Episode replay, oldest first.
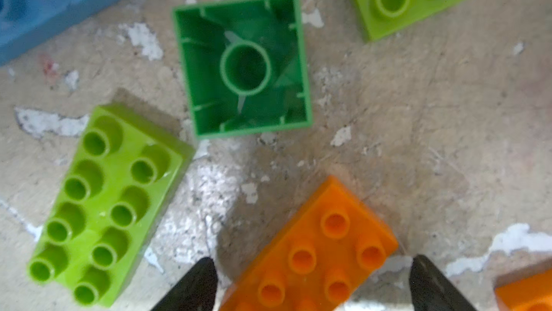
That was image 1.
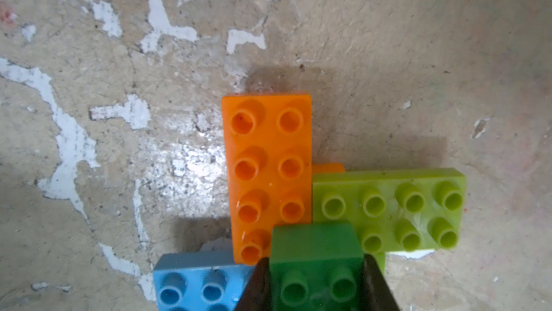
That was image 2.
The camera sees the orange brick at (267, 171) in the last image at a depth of 3.8 inches.
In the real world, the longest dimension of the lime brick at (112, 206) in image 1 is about 2.5 inches.
